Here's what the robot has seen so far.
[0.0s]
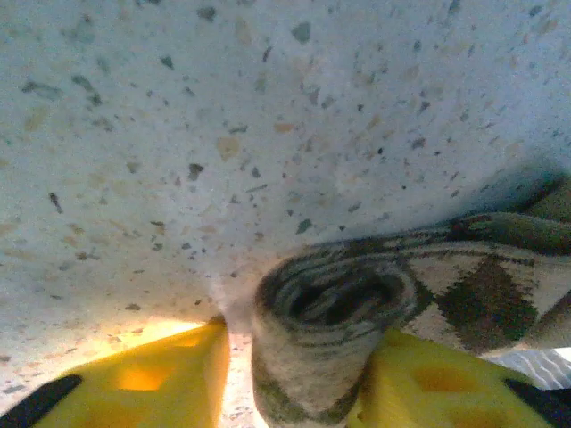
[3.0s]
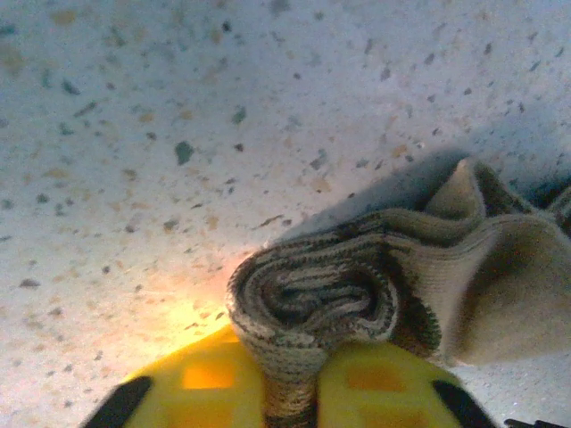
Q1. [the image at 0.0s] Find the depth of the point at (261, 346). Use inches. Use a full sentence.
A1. From where the picture was taken, the point at (261, 346) is about 3 inches away.

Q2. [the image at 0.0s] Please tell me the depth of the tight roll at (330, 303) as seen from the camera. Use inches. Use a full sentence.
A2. By my estimate, the tight roll at (330, 303) is 3 inches from the camera.

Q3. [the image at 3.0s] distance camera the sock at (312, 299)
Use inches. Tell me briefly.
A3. The sock at (312, 299) is at a depth of 3 inches.

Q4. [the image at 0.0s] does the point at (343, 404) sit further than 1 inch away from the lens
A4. yes

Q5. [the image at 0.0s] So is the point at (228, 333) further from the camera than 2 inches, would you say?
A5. yes

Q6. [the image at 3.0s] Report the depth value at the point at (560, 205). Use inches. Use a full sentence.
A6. The range from the camera to the point at (560, 205) is 4 inches.

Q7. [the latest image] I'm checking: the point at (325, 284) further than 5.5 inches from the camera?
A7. no

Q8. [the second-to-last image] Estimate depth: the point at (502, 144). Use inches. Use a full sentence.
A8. The point at (502, 144) appears at a camera distance of 3 inches.

